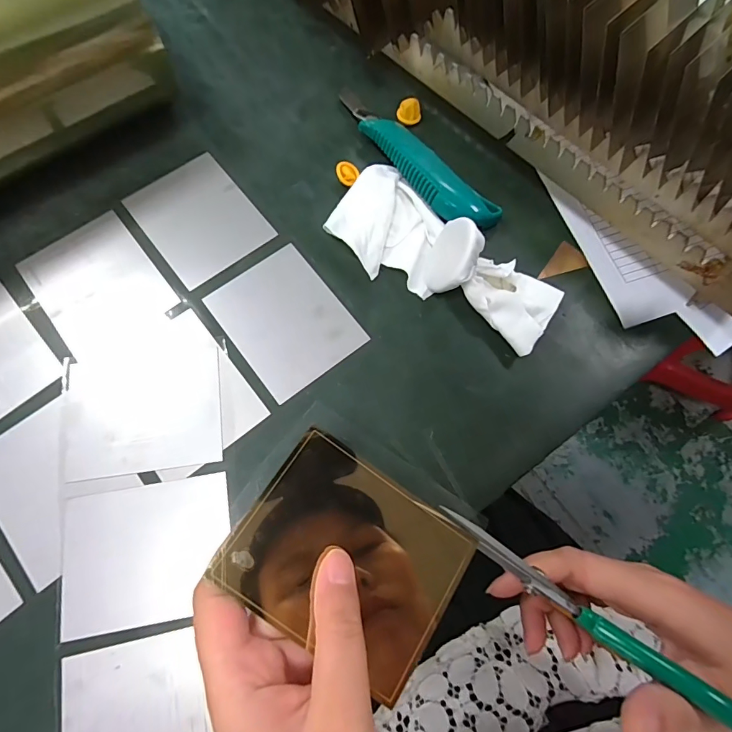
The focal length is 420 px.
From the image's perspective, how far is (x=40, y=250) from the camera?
31.3 cm

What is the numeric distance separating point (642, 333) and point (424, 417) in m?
0.182

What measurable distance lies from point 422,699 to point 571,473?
2.690ft

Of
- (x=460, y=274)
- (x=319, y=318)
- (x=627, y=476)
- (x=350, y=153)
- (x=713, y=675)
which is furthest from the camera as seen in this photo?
(x=627, y=476)

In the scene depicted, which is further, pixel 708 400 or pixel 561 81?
pixel 708 400

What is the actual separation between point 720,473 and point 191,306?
4.007ft

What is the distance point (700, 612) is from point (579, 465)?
88.1 centimetres

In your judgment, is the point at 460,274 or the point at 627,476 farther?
the point at 627,476

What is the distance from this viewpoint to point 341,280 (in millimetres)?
314

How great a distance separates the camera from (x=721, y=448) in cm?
100.2

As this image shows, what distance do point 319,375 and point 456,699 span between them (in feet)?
0.815

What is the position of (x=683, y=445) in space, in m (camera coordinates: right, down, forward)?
(0.771, 0.192, 1.012)

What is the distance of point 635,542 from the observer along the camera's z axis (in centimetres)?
94.6

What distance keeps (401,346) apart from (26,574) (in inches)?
10.74

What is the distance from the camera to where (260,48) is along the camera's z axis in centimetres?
38.1

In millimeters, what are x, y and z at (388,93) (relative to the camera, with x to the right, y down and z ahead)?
(20, -244, 373)

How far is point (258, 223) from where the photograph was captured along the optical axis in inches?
12.83

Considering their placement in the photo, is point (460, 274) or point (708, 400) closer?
point (460, 274)

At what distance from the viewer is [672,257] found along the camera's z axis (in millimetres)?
295

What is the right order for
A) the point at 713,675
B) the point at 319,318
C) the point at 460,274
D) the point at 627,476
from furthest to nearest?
the point at 627,476
the point at 319,318
the point at 460,274
the point at 713,675

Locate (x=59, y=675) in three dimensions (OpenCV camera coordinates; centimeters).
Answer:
(-17.2, 17.4, 23.4)

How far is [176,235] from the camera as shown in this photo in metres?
0.320

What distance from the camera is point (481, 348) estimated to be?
11.95 inches
